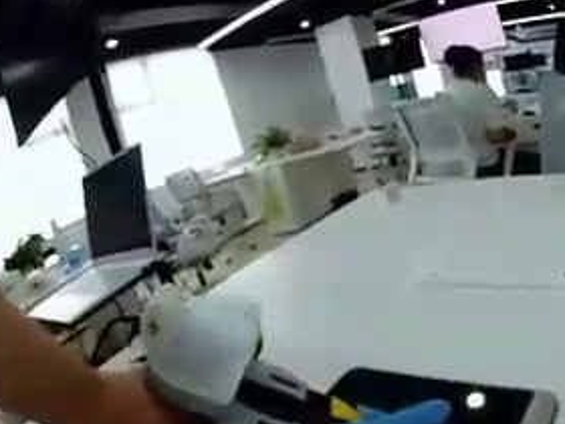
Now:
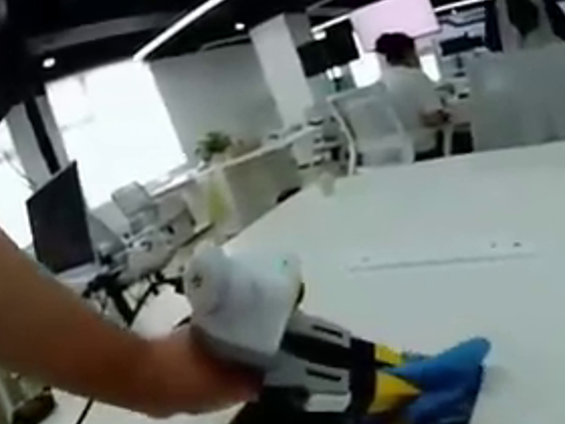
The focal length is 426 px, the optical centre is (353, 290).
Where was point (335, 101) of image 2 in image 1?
[400, 108]
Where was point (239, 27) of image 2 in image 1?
[304, 25]
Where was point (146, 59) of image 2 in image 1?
[210, 49]
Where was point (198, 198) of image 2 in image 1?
[253, 192]
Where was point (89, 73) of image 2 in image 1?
[152, 58]
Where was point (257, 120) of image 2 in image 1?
[317, 119]
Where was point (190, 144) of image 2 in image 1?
[249, 137]
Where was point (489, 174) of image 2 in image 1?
[551, 199]
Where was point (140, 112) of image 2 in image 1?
[200, 100]
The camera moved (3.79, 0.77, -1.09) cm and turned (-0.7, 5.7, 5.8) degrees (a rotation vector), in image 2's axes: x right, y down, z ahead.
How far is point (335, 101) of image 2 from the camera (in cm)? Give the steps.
In image 1: (400, 108)
Lens distortion: too large to triangulate
Depth by eye: about 229.0 cm
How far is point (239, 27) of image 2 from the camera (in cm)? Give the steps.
In image 1: (304, 25)
Lens distortion: too large to triangulate
Depth by eye: about 528.7 cm
